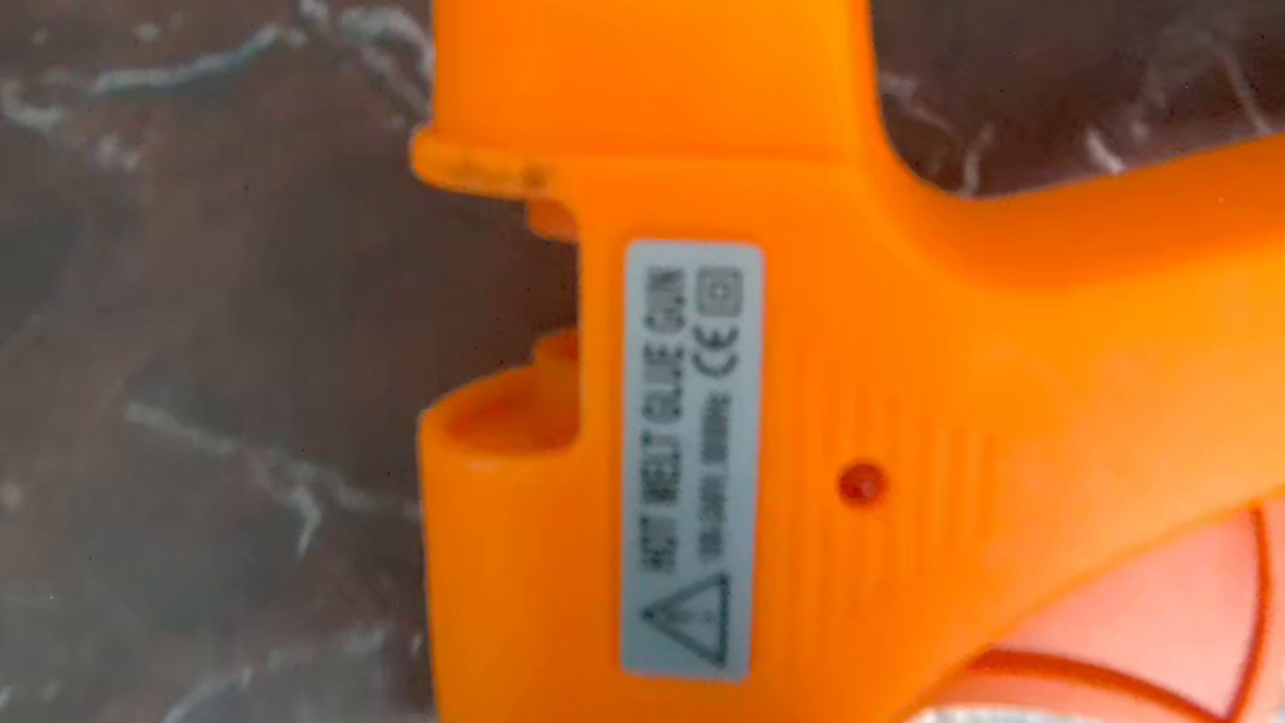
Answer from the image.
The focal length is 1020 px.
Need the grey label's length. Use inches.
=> 1.1
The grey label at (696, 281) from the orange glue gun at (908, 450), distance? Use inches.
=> 0.7
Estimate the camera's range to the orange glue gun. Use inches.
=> 2.6
